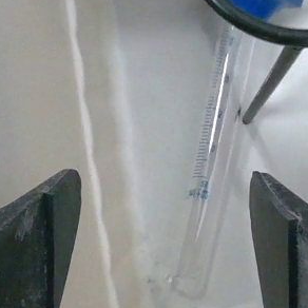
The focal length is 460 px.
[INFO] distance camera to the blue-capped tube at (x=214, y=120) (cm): 26.3
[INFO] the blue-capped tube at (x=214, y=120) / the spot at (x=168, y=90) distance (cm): 3.2
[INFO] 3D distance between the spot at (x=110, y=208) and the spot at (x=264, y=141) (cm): 9.9
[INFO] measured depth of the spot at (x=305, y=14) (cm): 25.0
